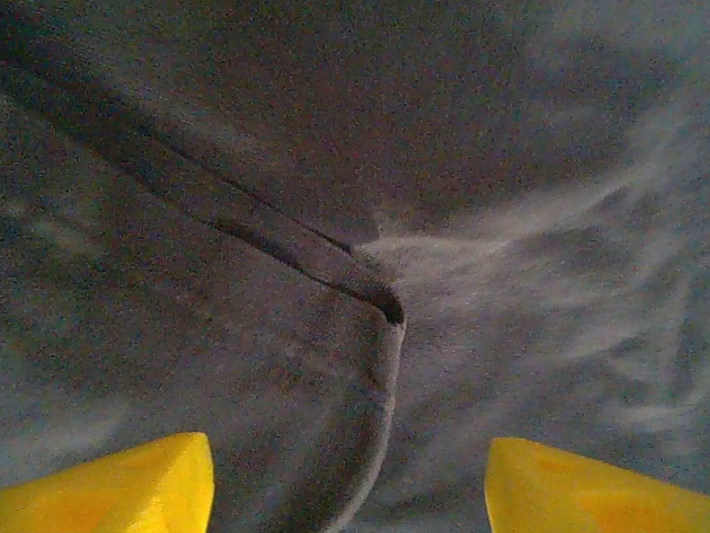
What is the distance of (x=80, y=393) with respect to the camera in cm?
13.3

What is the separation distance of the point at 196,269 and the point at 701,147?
0.507 ft

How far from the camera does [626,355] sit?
167 mm

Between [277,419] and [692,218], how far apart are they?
142 millimetres

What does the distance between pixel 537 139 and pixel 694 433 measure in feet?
0.388

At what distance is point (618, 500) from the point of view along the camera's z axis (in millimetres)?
72

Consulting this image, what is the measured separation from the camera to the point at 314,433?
0.490 feet

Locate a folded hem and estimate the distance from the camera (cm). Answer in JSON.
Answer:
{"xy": [319, 255], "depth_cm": 14.1}

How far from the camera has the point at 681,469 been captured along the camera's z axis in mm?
181

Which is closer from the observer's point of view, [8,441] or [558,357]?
[8,441]

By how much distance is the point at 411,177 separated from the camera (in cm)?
14.1

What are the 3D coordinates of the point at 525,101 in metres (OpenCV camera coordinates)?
(0.048, -0.046, 0.146)

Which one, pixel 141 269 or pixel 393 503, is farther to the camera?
pixel 393 503

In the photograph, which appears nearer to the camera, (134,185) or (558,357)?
(134,185)

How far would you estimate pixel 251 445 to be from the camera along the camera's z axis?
0.478ft

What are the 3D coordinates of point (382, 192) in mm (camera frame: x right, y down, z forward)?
(7, -20, 141)

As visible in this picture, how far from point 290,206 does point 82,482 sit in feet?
0.274

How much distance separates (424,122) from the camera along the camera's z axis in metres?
0.140
